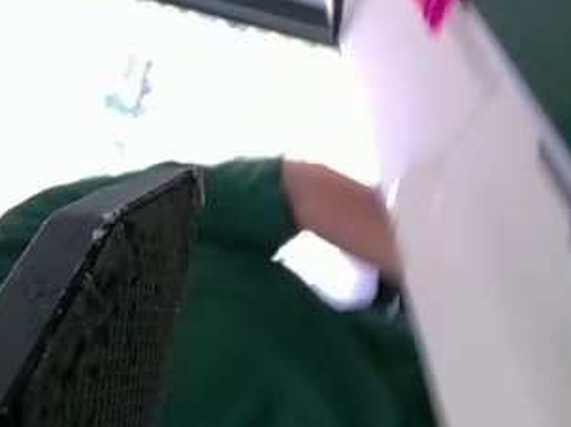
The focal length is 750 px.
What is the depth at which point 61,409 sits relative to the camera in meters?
0.067

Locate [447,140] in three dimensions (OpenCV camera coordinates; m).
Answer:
(0.105, -0.048, 0.473)

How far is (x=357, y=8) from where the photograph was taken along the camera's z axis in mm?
666

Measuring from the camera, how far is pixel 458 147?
0.457 metres

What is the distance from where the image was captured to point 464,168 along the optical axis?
1.474 feet

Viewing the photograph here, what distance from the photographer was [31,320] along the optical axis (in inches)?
2.64

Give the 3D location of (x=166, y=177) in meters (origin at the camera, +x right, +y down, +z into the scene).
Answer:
(-0.015, -0.005, 0.097)

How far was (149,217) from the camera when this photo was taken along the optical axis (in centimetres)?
8.7

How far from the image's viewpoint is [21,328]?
0.219ft

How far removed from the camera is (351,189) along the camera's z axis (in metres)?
0.730

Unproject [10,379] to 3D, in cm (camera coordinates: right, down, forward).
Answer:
(-2.1, 1.3, 6.3)

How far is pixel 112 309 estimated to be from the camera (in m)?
0.075
